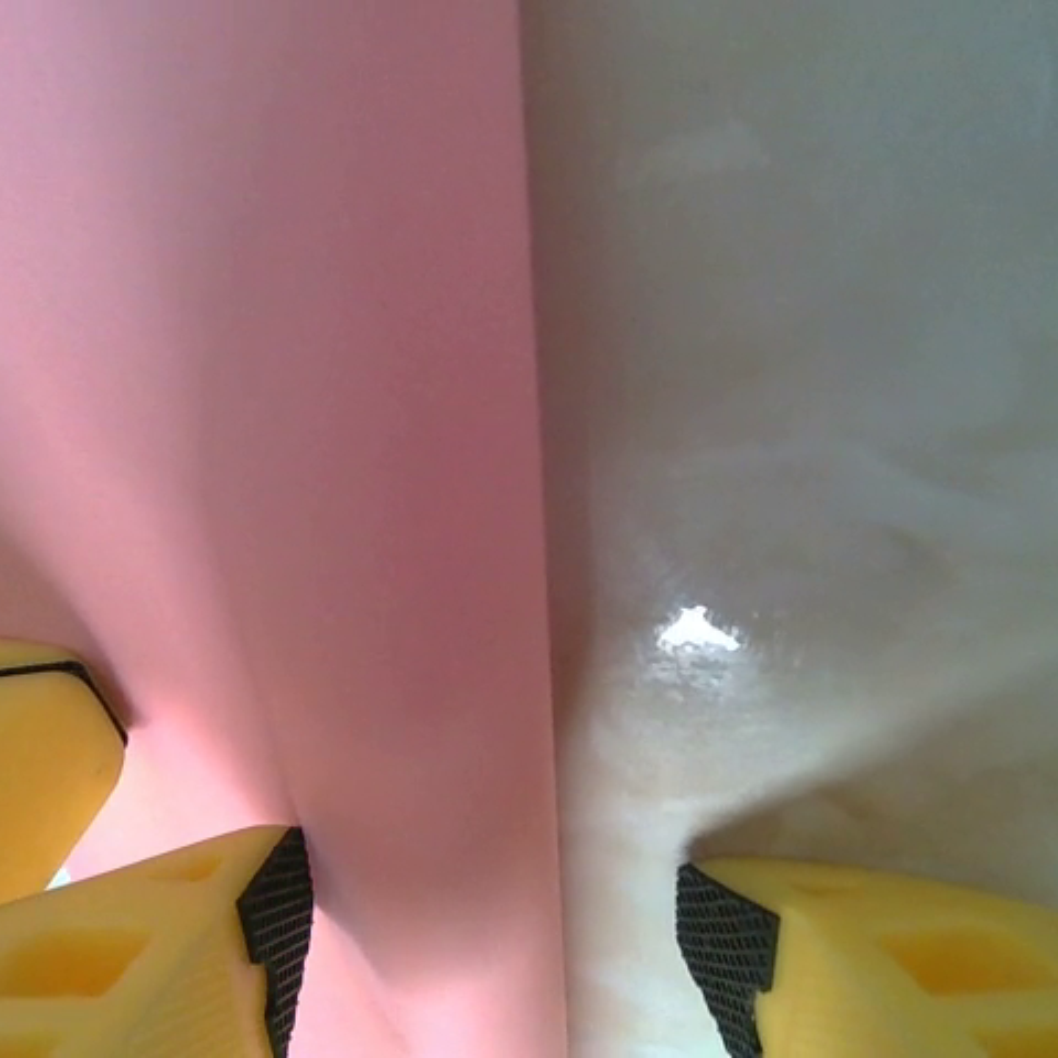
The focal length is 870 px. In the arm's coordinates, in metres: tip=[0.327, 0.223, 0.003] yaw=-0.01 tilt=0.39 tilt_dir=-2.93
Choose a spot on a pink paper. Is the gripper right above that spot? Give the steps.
Pink paper: pixel (170, 274)
Going straight down, the gripper lands at: (517, 866)
Gap right in the picture ≈ -0.029 m
Gap up in the picture ≈ 0.061 m
Picture right, in the arm's axes = (cos(yaw), sin(yaw)) = (cos(-0.01), sin(-0.01)) = (1.000, -0.010)
Picture up, in the arm's axes = (-sin(yaw), cos(yaw)) = (0.010, 1.000)
Move = gap right × picture right + gap up × picture up = -0.029 × (1.000, -0.010) + 0.061 × (0.010, 1.000) = (-0.028, 0.061) m
Target = tip + move = (0.327, 0.223) + (-0.028, 0.061) = (0.299, 0.284) m
Length of the move = √((-0.028)² + 0.061²) = 0.067 m
Lined up (within 0.02 m)? 0.067 ≥ 0.02, so no
